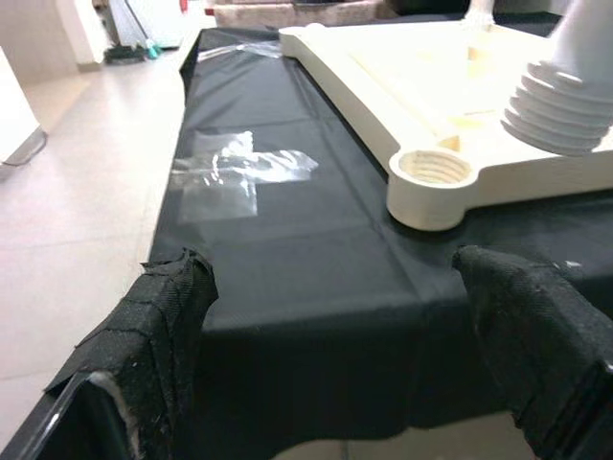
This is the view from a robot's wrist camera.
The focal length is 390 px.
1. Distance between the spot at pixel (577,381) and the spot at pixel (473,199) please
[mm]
~225 millimeters
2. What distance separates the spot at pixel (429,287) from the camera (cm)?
~22.2 centimeters
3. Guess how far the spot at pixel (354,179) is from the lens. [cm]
~32.2 centimeters
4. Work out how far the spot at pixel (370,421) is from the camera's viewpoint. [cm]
~23.6 centimeters
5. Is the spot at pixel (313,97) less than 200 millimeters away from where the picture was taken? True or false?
false
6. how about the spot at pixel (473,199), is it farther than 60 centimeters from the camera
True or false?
false
